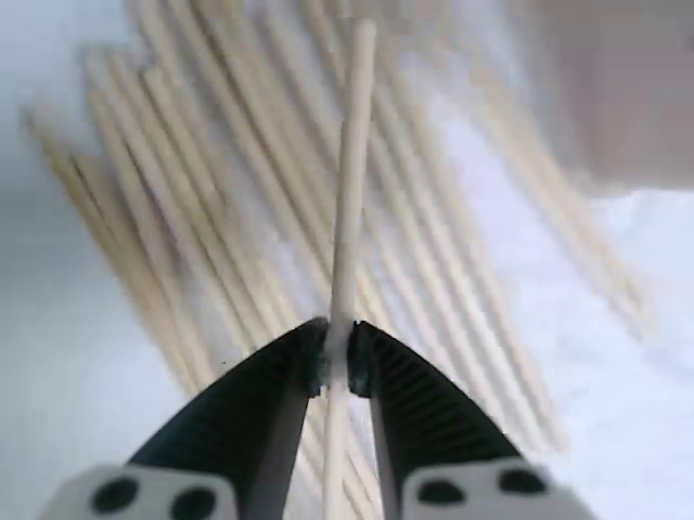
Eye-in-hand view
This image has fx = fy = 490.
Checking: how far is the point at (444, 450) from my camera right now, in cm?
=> 8.9 cm
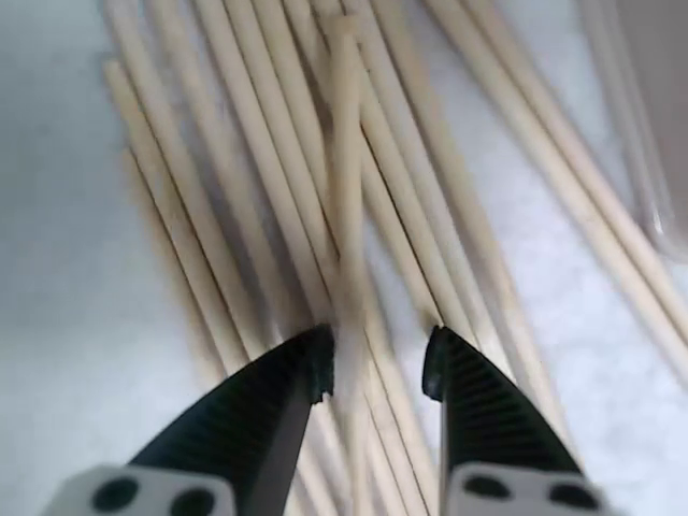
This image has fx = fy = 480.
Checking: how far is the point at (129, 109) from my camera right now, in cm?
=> 13.1 cm
